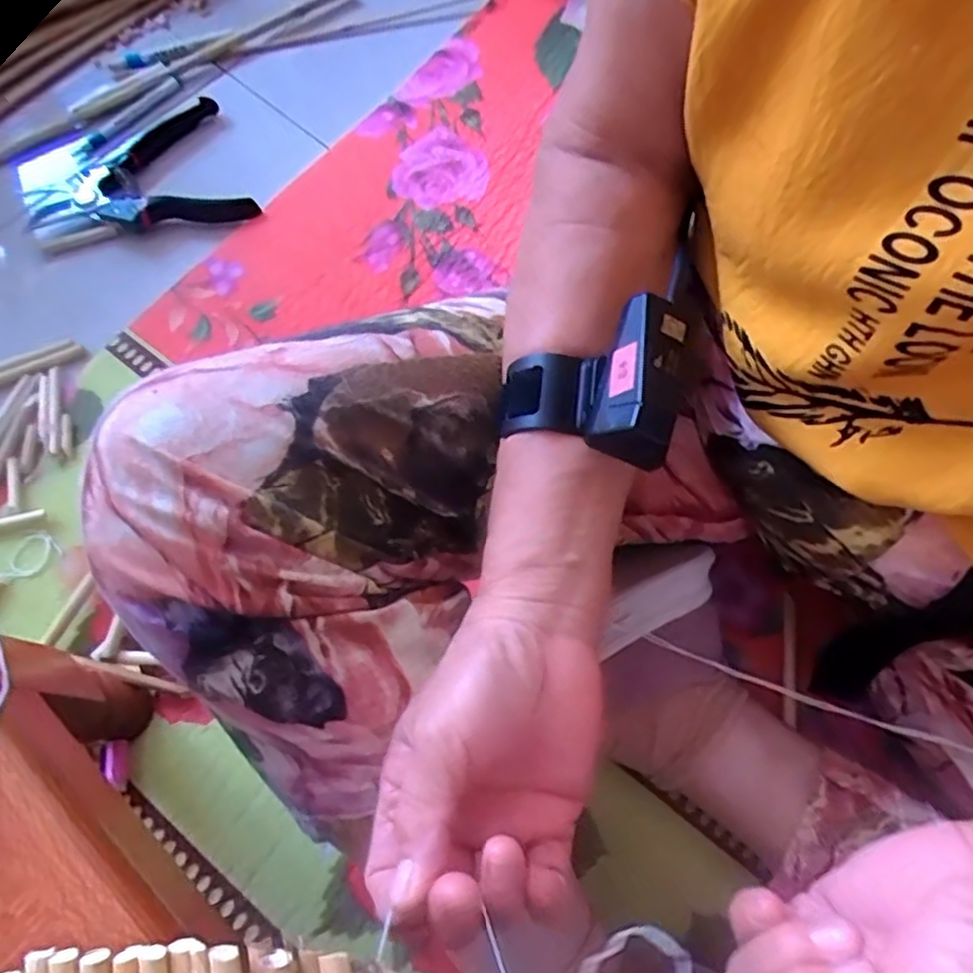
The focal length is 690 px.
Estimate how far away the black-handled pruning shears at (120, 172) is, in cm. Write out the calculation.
Edge pixels: (30, 221), (259, 209)
Actual size parallel to the image plane ≈ 19.6 cm
Size in pixels = √((259 − 30)² + (221 − 209)²) = 229 px
Distance = focal length × actual size / size in pixels = 690 × 19.6 / 229 = 59.1 cm
